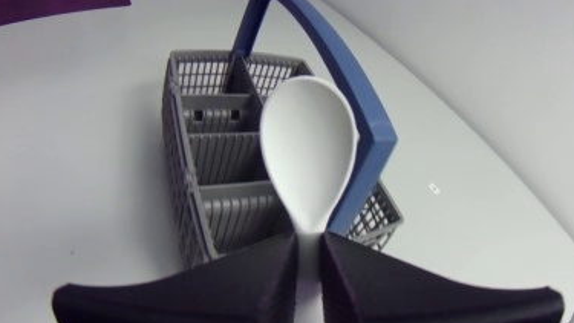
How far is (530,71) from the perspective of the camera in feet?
1.784

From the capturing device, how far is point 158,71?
477 mm

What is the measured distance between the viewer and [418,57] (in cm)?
74.4

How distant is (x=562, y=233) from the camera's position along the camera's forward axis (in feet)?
1.695

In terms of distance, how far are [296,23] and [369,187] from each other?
635mm

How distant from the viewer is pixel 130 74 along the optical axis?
45.4cm

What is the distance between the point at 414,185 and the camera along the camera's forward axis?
0.476 meters

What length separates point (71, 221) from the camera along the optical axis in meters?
0.286

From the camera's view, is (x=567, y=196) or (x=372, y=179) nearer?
(x=372, y=179)

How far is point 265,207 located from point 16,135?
318 mm

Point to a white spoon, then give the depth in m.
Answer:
(308,172), 0.105 m

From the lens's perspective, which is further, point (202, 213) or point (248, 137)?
point (248, 137)

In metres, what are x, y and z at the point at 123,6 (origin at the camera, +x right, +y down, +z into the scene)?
(-0.325, -0.295, 0.577)

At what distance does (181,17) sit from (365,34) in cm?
46.0

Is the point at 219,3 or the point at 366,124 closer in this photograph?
the point at 366,124

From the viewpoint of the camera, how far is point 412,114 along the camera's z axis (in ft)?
2.027

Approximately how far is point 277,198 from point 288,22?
0.572 m

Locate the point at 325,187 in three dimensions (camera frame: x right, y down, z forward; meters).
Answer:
(0.011, 0.008, 0.104)
